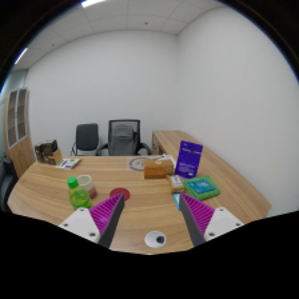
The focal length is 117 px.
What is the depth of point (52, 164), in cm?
59.8
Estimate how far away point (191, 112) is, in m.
1.330
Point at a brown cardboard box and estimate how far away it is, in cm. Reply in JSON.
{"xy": [158, 168], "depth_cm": 56.6}
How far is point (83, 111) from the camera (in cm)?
152.9
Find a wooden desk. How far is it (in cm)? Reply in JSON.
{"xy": [134, 221], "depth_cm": 35.0}
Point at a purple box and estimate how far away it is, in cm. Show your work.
Location: (190, 158)
Edge pixels: (177, 158), (200, 162)
Apparent size = sqrt((200 - 177)^2 + (162 - 158)^2) = 23 px
Actual size ≈ 12.0 cm
Depth = focal length * actual size / apparent size = 117 * 12.0 / 23 = 61.0 cm
